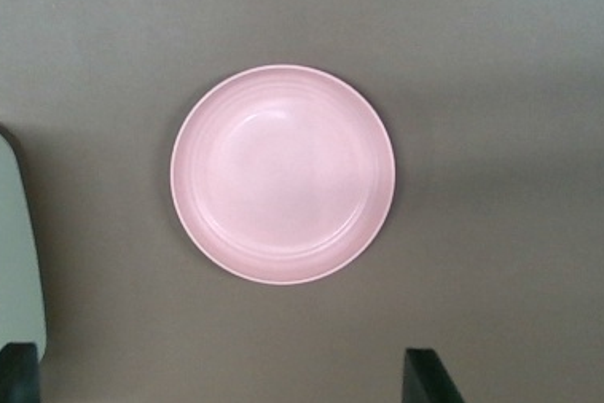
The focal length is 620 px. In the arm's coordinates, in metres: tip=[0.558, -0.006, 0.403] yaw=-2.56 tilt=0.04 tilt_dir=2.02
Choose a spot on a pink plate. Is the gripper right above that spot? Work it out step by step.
Pink plate: at (282, 158)
Spot straight below the gripper: (252, 162)
Offset right in the image: about 0.027 m
Offset up in the image: about 0.003 m
Image right, in the arm's axes = (cos(yaw), sin(yaw)) = (cos(-2.56), sin(-2.56)) = (-0.836, -0.549)
Image up, in the arm's axes = (-sin(yaw), cos(yaw)) = (0.549, -0.836)
Move = offset right * image right + offset up * image up = 0.027 * (-0.836, -0.549) + 0.003 * (0.549, -0.836) = (-0.021, -0.017) m
Target = tip + move = (0.558, -0.006) + (-0.021, -0.017) = (0.537, -0.023) m
Length of the move = sqrt((-0.021)^2 + (-0.017)^2) = 0.027 m
Lined up (within 0.02 m)? 0.027 >= 0.02, so no
